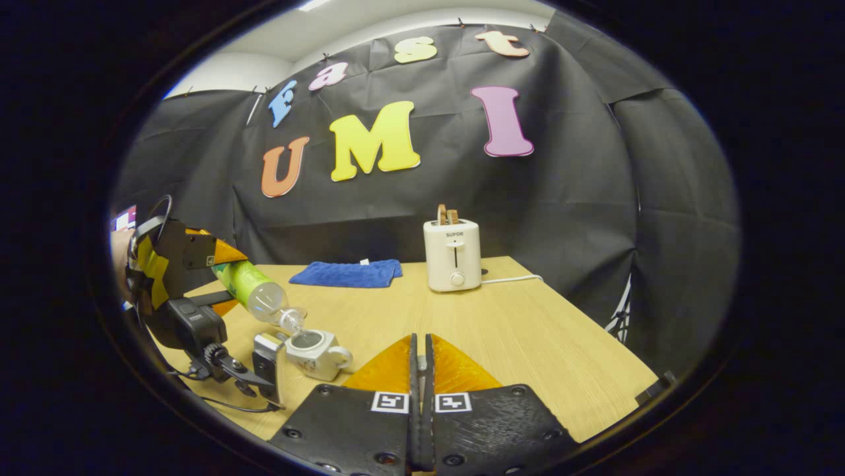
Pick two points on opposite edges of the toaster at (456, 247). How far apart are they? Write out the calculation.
Physical size ≈ 11.9 cm
Opposite edges: (425, 250), (480, 245)
Size in the image = √((480 - 425)² + (250 - 245)²) = 55 px
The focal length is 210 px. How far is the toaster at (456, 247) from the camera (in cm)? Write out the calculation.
Depth = focal length · physical size / size in the image = 210 · 11.9 / 55 = 45.4 cm
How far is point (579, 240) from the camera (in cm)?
52.6
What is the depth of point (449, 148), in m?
0.591
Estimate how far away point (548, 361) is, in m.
0.181
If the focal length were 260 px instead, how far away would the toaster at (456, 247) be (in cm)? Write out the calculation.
Depth = focal length · physical size / size in the image = 260 · 11.9 / 55 = 56.3 cm
